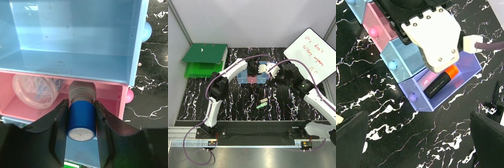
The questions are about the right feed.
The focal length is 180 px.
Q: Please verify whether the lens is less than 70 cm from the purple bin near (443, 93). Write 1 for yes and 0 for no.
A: 1
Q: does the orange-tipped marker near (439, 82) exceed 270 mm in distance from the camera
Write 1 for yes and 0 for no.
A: 1
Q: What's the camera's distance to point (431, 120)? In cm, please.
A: 41.4 cm
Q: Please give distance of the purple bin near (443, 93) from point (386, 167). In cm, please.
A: 19.9 cm
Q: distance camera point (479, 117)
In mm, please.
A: 125 mm
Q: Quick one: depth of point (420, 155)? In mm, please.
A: 388 mm
